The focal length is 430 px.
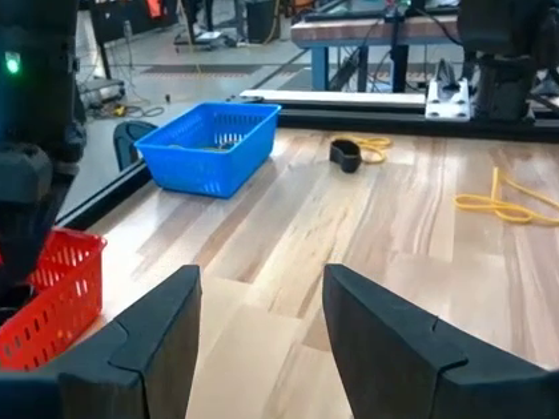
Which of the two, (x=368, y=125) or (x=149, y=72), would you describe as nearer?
(x=368, y=125)

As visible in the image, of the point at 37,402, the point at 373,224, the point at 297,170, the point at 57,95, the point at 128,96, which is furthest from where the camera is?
the point at 128,96

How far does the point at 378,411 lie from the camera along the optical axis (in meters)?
0.079

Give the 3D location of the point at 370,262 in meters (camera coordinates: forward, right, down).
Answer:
(0.343, 0.069, 0.041)

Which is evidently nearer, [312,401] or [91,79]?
[312,401]

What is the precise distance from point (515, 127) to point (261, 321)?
40.2 cm

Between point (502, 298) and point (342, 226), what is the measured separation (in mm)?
133

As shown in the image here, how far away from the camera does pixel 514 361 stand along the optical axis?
0.214 feet

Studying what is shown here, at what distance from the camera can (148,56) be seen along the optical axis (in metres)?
5.138

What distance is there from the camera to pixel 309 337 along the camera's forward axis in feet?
0.911

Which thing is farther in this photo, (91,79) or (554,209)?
(91,79)

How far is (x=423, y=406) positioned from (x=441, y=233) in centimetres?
32.8

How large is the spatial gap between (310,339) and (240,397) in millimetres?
59

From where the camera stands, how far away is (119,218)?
41.8 centimetres

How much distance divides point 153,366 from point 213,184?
37.8 cm

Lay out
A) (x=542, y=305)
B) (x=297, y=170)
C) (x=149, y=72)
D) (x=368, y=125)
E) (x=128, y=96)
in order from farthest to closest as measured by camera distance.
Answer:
(x=149, y=72), (x=128, y=96), (x=368, y=125), (x=297, y=170), (x=542, y=305)

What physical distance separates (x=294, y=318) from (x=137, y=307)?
22.6cm

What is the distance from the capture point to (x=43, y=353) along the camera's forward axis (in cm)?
24.9

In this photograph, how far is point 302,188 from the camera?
17.94 inches

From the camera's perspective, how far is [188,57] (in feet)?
16.755

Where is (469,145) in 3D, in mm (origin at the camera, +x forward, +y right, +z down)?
(527, 217, -74)

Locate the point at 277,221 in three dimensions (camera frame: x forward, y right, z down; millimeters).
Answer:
(402, -3, 11)

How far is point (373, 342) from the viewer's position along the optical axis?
8.0cm
